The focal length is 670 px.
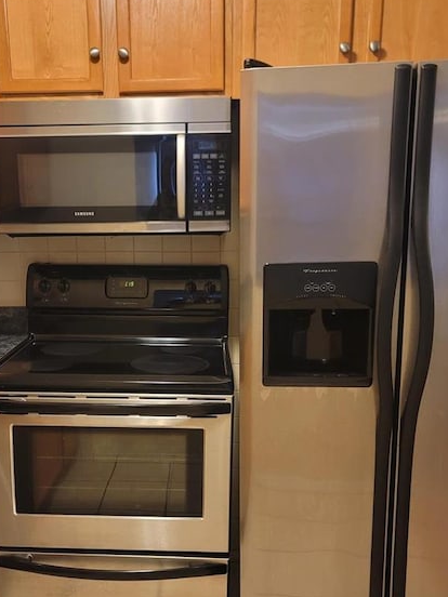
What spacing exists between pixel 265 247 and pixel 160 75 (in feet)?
2.63

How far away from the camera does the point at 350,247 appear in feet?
5.68

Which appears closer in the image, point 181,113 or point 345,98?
point 345,98

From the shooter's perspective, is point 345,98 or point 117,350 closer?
point 345,98

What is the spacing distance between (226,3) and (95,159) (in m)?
0.63

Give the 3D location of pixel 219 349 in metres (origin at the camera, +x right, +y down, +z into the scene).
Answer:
(-0.02, 0.18, 2.38)

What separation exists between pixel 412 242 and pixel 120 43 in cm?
114

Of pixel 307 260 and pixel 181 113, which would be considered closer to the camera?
pixel 307 260

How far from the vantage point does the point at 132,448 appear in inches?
79.9

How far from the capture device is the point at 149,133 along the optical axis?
215cm

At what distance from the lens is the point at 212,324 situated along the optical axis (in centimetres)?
253

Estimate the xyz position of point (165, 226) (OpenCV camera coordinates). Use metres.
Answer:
(-0.19, -0.23, 2.19)

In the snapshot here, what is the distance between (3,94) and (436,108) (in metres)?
1.34

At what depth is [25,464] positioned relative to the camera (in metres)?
2.02

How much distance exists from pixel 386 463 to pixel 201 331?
3.12 ft

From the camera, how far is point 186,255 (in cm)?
260

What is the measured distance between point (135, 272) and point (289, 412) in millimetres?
992

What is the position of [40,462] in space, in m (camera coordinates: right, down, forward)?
(-0.58, 0.52, 2.03)

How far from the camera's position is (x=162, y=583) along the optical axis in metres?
2.05

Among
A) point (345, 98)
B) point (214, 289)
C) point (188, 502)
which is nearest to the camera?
point (345, 98)

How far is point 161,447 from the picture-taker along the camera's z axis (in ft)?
6.66

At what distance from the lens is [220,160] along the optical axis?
216 centimetres

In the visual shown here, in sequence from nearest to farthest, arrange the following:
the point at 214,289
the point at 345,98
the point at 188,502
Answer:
1. the point at 345,98
2. the point at 188,502
3. the point at 214,289
